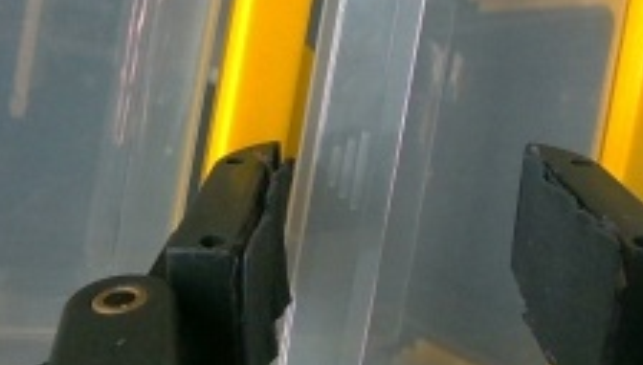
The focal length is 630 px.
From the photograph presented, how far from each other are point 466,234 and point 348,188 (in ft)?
0.124

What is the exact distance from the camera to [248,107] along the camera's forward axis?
103 millimetres

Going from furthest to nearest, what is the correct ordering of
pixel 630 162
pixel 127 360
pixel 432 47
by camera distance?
pixel 630 162 > pixel 432 47 > pixel 127 360

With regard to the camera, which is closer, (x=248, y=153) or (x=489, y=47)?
(x=248, y=153)

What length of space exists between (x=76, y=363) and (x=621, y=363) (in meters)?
0.062

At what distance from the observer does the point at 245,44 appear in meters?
0.102

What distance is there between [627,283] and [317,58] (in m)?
0.061

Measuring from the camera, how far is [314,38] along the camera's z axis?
0.349ft

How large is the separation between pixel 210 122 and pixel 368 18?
32 mm

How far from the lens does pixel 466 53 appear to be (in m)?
0.127

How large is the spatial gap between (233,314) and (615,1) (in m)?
0.122

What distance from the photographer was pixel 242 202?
8.0 centimetres

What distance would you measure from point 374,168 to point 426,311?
40 mm

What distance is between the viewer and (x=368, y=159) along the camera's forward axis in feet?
0.360

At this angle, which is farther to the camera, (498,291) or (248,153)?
(498,291)

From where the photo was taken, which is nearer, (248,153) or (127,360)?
(127,360)

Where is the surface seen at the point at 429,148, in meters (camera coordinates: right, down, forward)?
(0.022, -0.007, 0.127)

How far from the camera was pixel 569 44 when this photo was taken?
0.140 m

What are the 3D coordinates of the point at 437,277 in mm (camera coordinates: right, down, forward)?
(25, 20, 133)

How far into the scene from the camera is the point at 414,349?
0.133 meters

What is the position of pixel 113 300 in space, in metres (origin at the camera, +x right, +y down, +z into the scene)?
(-0.024, 0.014, 0.073)

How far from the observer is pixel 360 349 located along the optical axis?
114 mm

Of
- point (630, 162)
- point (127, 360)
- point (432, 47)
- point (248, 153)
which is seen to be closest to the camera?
point (127, 360)
